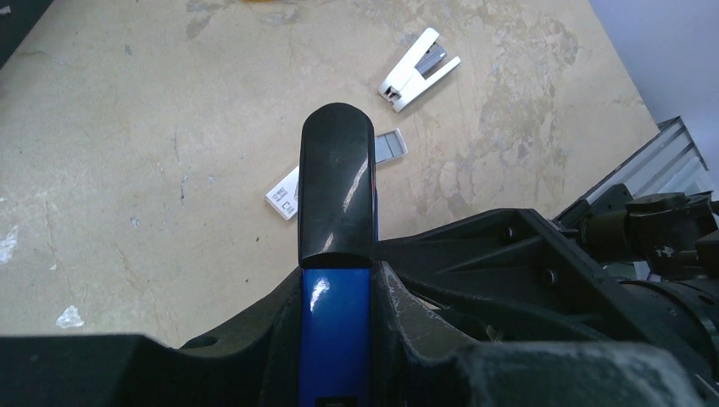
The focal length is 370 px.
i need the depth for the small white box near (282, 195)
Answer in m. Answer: Approx. 0.336m.
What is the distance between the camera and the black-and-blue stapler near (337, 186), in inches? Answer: Approx. 4.9in.
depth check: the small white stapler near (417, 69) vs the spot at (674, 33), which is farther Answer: The spot at (674, 33).
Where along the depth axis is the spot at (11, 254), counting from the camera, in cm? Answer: Approx. 27.4cm.
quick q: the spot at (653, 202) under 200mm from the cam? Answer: No.
